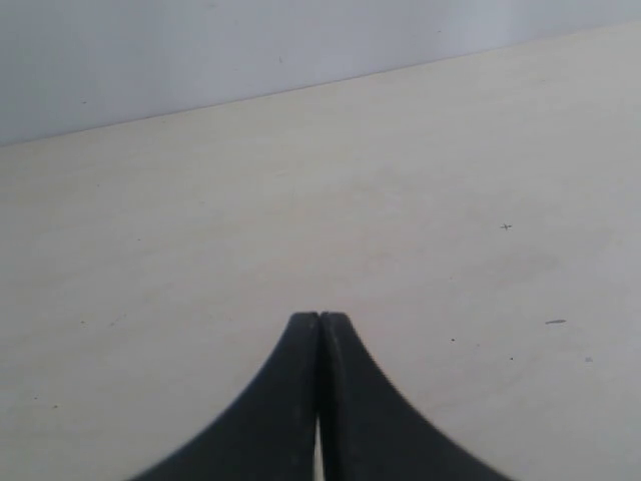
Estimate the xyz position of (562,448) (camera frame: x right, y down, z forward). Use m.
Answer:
(0.131, 0.124, 0.269)

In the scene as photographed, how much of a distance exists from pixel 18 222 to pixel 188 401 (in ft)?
0.943

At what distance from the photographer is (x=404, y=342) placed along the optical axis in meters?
0.332

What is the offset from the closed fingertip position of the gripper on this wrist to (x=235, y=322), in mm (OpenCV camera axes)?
(-61, 43, 236)

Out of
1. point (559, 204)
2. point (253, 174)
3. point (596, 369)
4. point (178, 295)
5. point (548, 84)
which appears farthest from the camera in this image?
point (548, 84)

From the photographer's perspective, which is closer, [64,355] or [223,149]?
[64,355]

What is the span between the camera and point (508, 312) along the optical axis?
347 millimetres

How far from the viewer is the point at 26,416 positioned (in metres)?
0.306

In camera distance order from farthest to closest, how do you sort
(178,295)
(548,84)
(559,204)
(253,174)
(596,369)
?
1. (548,84)
2. (253,174)
3. (559,204)
4. (178,295)
5. (596,369)

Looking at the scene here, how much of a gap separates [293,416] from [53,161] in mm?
588

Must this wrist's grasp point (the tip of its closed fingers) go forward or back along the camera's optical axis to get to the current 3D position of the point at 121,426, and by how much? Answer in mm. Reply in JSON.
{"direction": "forward", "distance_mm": 177}

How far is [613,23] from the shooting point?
0.840 m

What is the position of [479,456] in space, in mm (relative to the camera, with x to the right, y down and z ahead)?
(86, 128, 268)

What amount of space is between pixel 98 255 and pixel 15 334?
90mm

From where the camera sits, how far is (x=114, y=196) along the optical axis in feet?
1.647

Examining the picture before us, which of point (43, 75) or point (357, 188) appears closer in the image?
point (357, 188)

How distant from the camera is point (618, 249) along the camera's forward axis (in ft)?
1.286

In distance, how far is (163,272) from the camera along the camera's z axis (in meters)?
0.404

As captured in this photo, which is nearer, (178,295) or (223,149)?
(178,295)

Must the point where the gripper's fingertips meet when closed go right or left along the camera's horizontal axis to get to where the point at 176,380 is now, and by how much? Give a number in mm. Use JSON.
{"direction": "left", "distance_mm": 93}

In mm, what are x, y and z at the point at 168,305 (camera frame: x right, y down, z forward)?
(-113, 66, 374)

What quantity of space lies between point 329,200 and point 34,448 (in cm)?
29.4

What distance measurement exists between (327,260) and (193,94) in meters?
0.368

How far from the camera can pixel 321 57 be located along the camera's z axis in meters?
0.696

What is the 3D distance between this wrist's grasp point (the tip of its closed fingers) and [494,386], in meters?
0.221

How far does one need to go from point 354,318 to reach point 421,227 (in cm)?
11.8

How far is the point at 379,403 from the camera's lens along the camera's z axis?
0.078 metres
